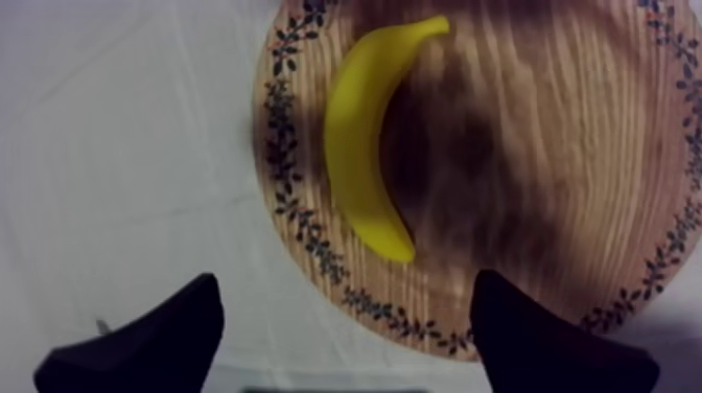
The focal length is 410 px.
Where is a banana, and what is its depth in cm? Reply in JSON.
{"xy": [360, 146], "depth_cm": 22.3}
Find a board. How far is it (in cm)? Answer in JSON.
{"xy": [543, 157], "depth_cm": 22.4}
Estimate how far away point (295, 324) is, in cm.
33.0
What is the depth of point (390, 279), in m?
0.279
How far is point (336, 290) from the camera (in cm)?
29.0
